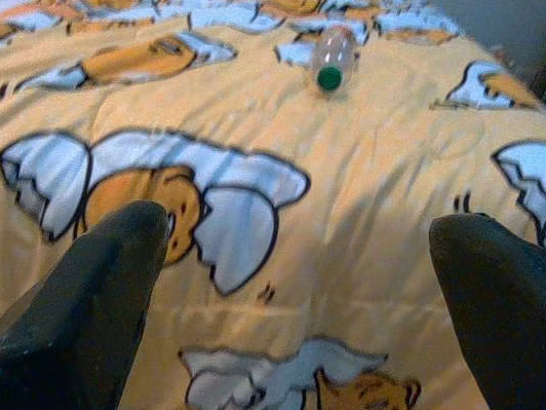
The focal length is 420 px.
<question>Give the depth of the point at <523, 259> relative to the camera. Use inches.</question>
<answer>3.0 inches</answer>
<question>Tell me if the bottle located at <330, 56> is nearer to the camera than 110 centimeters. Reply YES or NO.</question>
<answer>YES</answer>
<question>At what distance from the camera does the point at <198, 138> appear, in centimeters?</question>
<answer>42.5 centimeters</answer>
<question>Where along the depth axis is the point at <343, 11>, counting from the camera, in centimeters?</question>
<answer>82.5 centimeters</answer>
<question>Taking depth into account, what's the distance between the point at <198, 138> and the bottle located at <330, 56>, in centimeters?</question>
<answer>20.4 centimeters</answer>
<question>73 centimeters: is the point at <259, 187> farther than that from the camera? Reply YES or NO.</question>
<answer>NO</answer>
